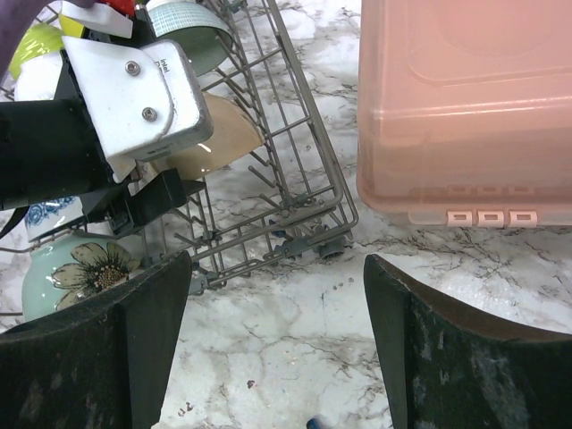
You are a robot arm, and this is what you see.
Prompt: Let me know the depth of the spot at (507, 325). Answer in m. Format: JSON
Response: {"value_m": 0.07}

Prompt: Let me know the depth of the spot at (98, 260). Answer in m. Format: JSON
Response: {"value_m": 0.34}

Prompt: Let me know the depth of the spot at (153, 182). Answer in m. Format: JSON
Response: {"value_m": 0.21}

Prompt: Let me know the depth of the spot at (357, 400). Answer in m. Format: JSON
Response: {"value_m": 0.34}

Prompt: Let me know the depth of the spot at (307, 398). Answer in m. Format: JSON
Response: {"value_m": 0.35}

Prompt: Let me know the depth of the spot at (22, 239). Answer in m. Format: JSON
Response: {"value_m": 0.54}

